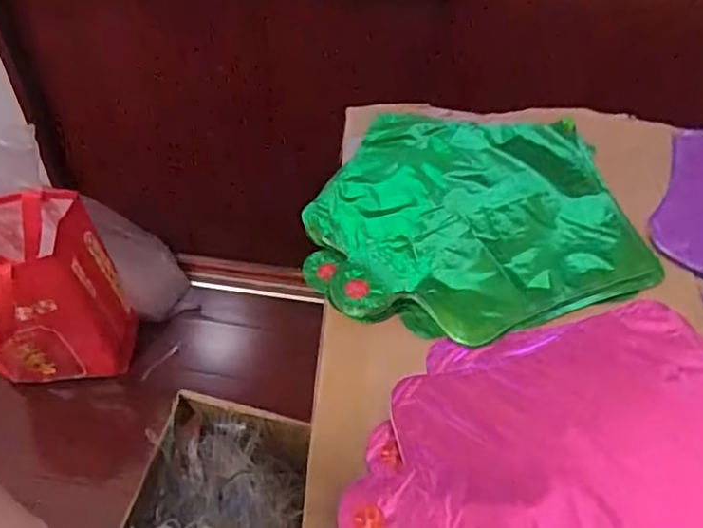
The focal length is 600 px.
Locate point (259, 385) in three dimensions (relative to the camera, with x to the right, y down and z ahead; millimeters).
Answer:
(-206, 270, 1328)

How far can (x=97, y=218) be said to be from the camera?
1.188 m

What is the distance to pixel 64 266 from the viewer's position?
0.965m

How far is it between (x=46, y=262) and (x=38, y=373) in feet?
1.114

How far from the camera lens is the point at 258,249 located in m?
1.346

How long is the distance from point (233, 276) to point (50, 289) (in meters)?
0.512

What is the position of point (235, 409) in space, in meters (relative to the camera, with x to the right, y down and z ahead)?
(-0.165, 0.207, 0.845)

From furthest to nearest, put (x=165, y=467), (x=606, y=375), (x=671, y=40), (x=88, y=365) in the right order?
(x=88, y=365) > (x=671, y=40) > (x=165, y=467) > (x=606, y=375)

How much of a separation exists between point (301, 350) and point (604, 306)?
3.209 feet

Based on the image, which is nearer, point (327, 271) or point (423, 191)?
point (327, 271)

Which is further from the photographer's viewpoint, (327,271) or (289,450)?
(289,450)

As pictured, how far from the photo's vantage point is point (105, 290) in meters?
1.106

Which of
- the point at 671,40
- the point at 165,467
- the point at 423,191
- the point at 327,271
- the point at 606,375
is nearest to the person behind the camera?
the point at 606,375

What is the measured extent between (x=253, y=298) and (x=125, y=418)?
38.6cm

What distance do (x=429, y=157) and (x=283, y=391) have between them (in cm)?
91.6

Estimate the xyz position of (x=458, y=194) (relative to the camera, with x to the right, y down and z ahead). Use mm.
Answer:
(84, -55, 484)

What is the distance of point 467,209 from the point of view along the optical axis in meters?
0.470

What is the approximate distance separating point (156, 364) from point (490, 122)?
0.931 metres

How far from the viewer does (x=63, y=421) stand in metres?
1.301

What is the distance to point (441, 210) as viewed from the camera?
46.8cm

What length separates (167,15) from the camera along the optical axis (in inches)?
34.16

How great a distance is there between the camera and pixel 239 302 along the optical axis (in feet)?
4.579

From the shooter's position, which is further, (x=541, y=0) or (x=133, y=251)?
(x=133, y=251)
